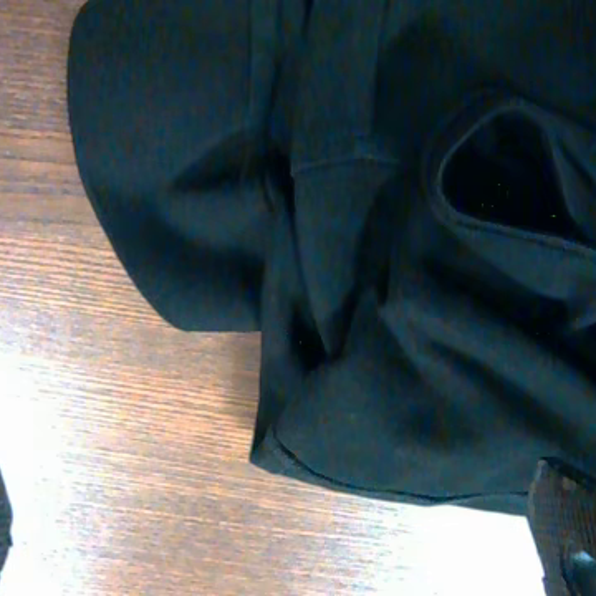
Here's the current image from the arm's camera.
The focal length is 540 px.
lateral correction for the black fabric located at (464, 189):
Right.
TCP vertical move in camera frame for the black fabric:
Up.
